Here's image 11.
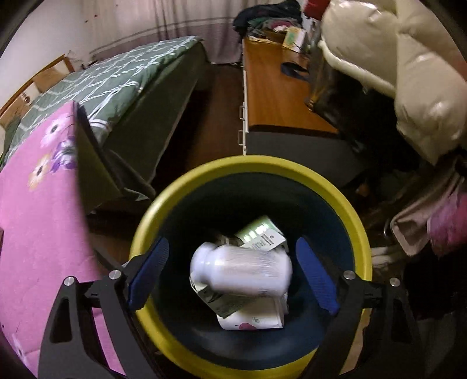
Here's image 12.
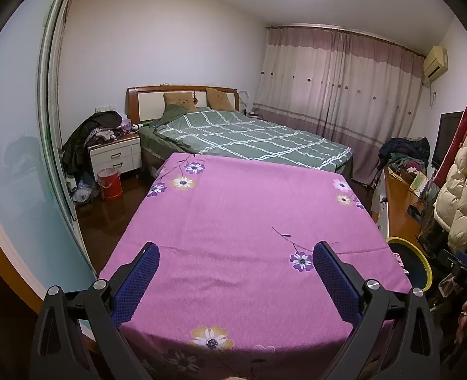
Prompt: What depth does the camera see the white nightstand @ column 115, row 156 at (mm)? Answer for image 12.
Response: 1673 millimetres

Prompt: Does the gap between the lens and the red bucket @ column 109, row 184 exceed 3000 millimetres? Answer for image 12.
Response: nope

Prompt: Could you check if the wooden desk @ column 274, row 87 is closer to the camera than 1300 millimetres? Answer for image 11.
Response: yep

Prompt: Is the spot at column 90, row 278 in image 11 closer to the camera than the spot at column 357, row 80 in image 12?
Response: yep

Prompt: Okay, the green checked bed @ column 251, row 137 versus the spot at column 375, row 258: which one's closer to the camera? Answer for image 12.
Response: the spot at column 375, row 258

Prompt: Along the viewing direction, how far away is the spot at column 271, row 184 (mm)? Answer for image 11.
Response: 212 millimetres

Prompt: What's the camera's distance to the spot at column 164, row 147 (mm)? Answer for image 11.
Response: 875 millimetres

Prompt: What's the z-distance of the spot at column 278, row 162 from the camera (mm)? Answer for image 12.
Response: 1247 millimetres

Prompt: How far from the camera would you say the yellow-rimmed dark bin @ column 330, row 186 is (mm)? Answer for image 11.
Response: 178 millimetres

